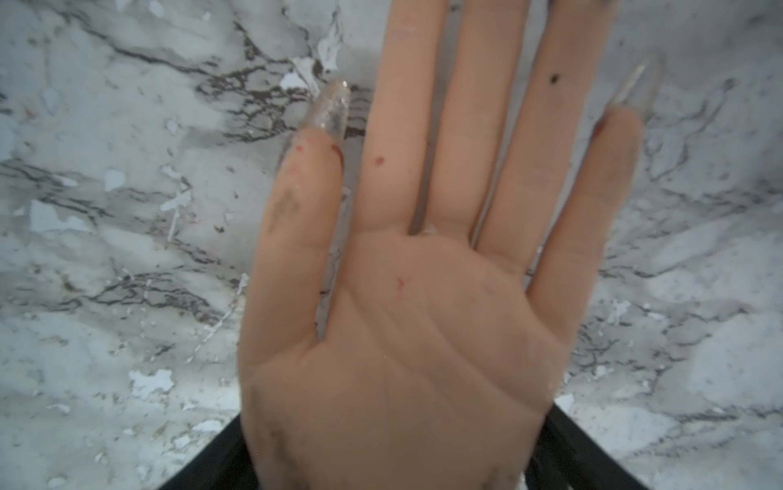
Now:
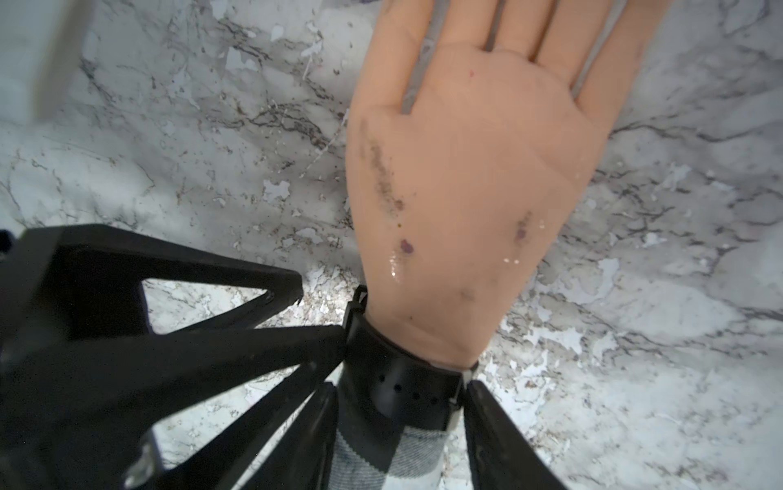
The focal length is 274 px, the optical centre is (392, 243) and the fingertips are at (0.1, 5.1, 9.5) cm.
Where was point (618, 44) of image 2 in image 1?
[572, 237]
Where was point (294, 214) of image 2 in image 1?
[185, 407]
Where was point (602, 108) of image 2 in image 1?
[566, 317]
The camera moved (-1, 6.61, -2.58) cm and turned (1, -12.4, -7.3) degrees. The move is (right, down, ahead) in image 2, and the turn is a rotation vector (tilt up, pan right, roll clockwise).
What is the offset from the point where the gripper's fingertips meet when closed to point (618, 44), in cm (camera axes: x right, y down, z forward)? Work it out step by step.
In image 1: (572, 237)
Lens distortion: small
Without the rotation = (572, 237) rotated by (-1, 12.4, 7.3) degrees = (672, 273)
Disparity in y = 273 - 44 = 229 px
Pixels from centre = 273 - 243 = 30 px
Depth = (focal length × move down - pixels from centre × move ahead) / disparity = (274 × 6.61 - 30 × (-2.58)) / 229 = (1811.14 - (-77.4)) / 229 = 1888.54 / 229 = 8.2 cm
Right of the camera ≈ 6.8 cm
Down from the camera ≈ -5.6 cm
Offset = (right, down, depth) - fingertips = (6.8, -5.6, 8.2) - (0.1, 5.1, 9.5) = (6.7, -10.7, -1.3) cm
Between the fingers? no
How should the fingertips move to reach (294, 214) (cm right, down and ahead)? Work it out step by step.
In image 1: (185, 407)
Lens distortion: small
Without the rotation = (185, 407) rotated by (-1, 12.4, 7.3) degrees = (249, 371)
Disparity in y = 371 - 214 = 157 px
Pixels from centre = 371 - 243 = 128 px
Depth = (focal length × move down - pixels from centre × move ahead) / disparity = (274 × 6.61 - 128 × (-2.58)) / 157 = (1811.14 - (-330.24)) / 157 = 2141.38 / 157 = 13.6 cm
Right of the camera = (x - centre x) × depth / focal length = (294 - 392) × 13.6 / 274 = -4.9 cm
Down from the camera = (y - centre y) × depth / focal length = (214 - 243) × 13.6 / 274 = -1.4 cm
Offset = (right, down, depth) - fingertips = (-4.9, -1.4, 13.6) - (0.1, 5.1, 9.5) = (-5.0, -6.5, 4.1) cm
Between the fingers? no
